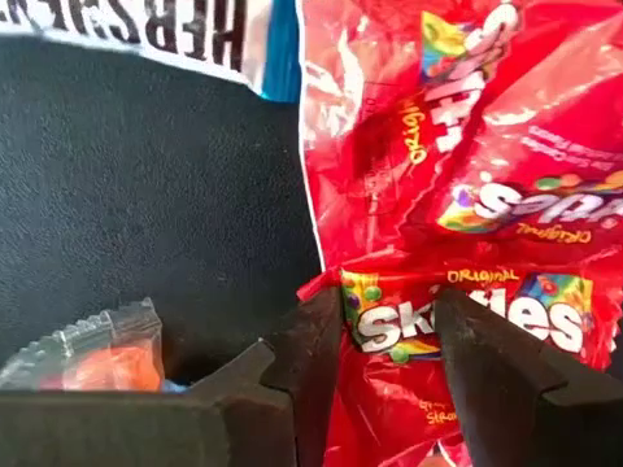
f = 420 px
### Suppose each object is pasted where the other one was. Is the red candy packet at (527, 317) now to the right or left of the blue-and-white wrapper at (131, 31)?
left

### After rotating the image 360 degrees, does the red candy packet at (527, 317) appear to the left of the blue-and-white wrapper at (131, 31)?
no

